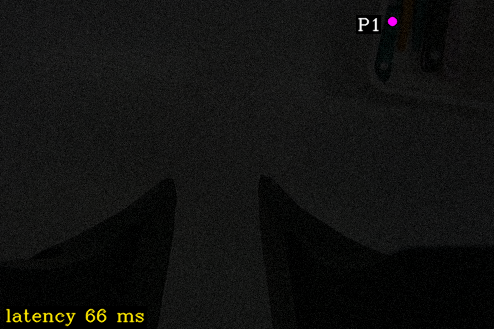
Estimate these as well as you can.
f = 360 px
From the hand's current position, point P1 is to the right.
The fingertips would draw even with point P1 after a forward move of 0.15 m.
